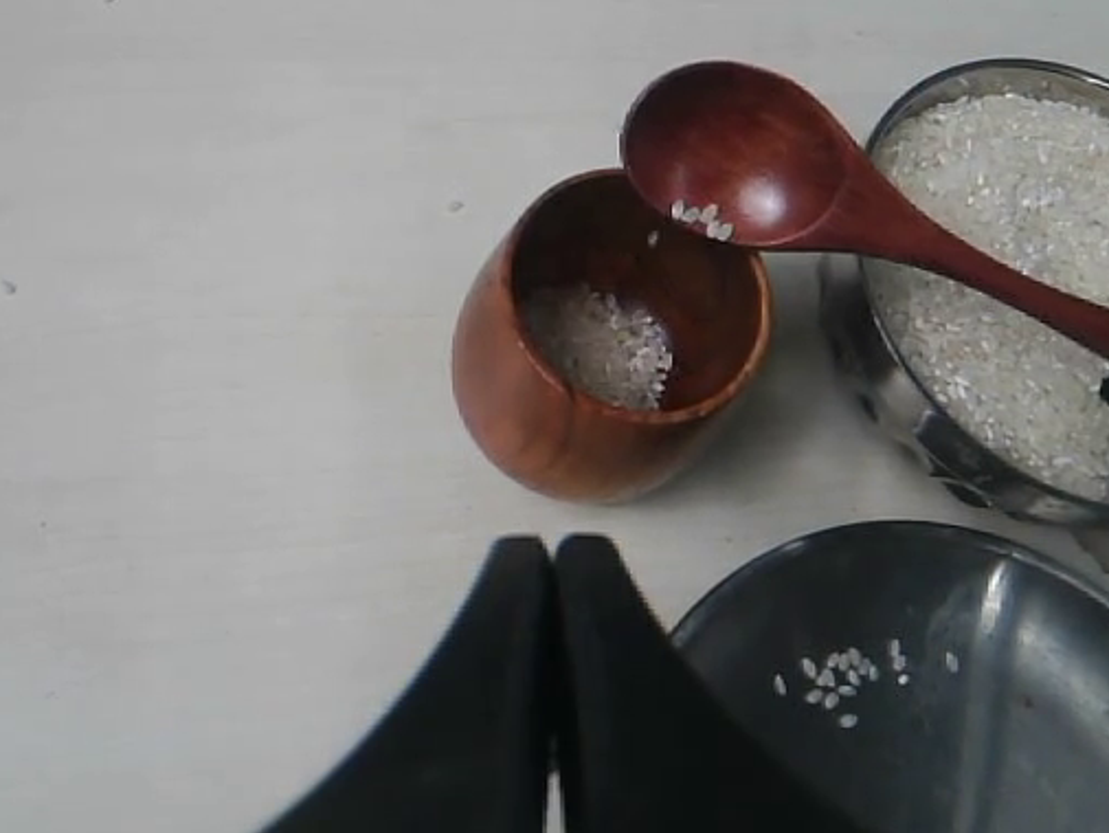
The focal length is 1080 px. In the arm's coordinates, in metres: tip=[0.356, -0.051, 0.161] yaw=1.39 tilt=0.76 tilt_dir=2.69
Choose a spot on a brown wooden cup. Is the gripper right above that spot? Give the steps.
Brown wooden cup: pixel (523, 405)
Where the gripper would land: (374, 693)
Offset right in the image ≈ 0.023 m
Offset up in the image ≈ 0.059 m
Image right, in the arm's axes = (cos(yaw), sin(yaw)) = (cos(1.39), sin(1.39)) = (0.180, 0.984)
Image up, in the arm's axes = (-sin(yaw), cos(yaw)) = (-0.984, 0.180)
Move = offset right × image right + offset up × image up = 0.023 × (0.180, 0.984) + 0.059 × (-0.984, 0.180) = (-0.054, 0.033) m
Target = tip + move = (0.356, -0.051) + (-0.054, 0.033) = (0.302, -0.018) m
Distance to move = √((-0.054)² + 0.033²) = 0.063 m
Lined up (within 0.02 m)? 0.063 ≥ 0.02, so no
